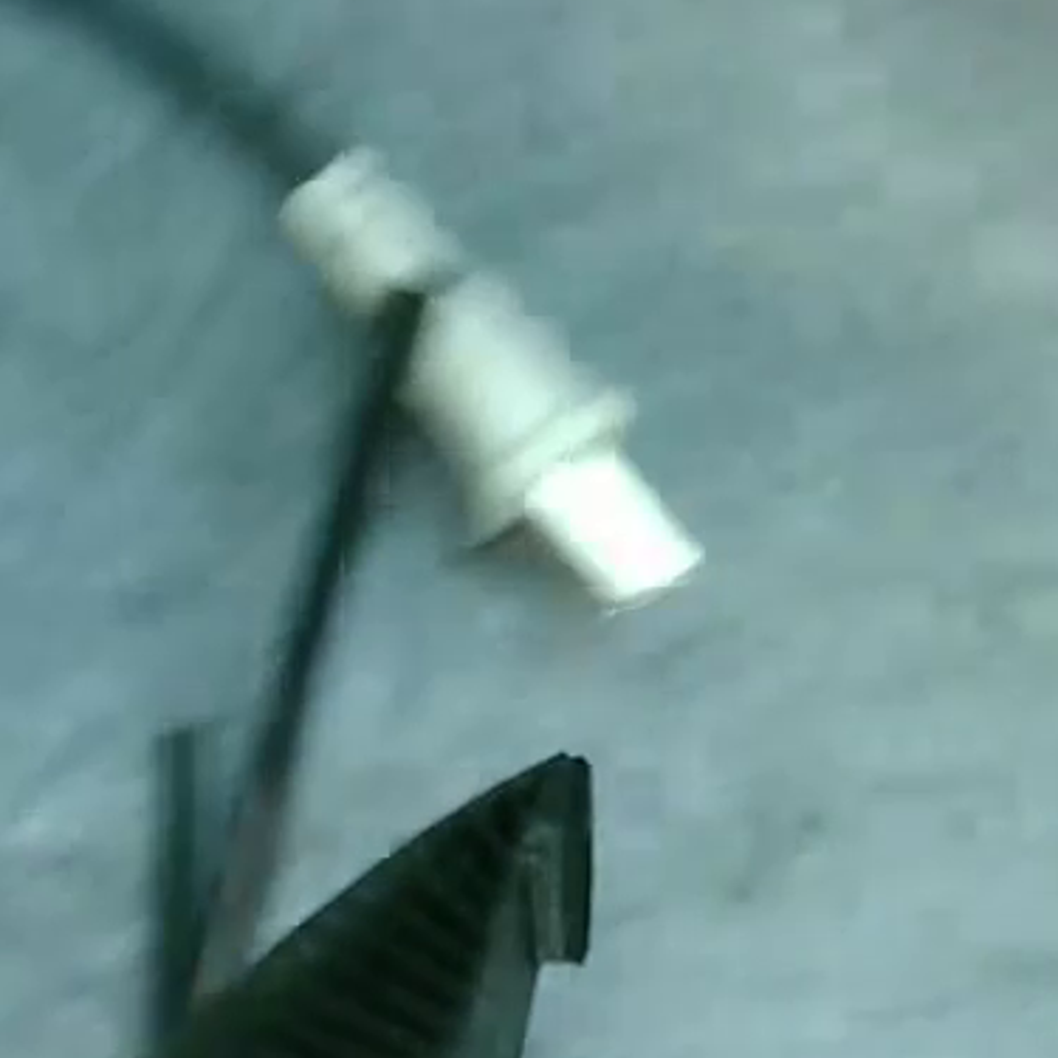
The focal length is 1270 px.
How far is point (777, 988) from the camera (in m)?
0.17
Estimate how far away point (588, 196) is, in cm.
15.3
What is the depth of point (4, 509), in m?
0.14
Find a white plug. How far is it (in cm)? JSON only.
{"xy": [526, 427], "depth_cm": 15.1}
